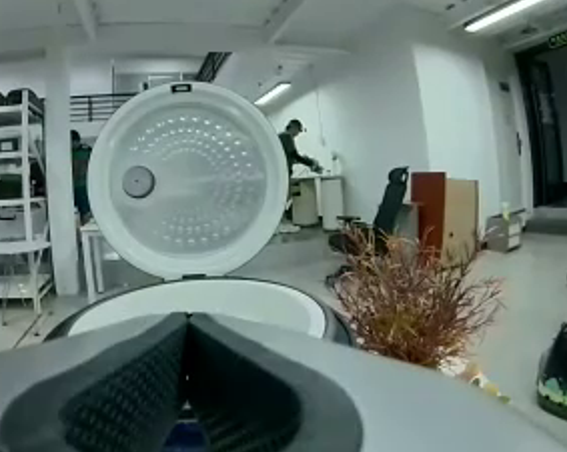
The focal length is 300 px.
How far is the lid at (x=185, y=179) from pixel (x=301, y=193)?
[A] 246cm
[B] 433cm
B
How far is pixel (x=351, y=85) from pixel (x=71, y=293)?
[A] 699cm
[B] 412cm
B
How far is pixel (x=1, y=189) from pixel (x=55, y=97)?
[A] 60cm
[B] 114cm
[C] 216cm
B
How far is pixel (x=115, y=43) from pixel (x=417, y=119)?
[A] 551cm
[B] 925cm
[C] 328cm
C
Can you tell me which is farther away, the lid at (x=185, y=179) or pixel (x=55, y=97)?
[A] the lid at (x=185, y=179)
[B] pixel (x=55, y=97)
B
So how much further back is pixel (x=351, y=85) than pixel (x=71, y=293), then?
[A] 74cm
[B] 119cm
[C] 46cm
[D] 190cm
B
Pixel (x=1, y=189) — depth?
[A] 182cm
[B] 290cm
A
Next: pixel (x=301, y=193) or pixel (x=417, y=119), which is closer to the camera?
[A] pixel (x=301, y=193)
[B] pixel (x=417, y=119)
B
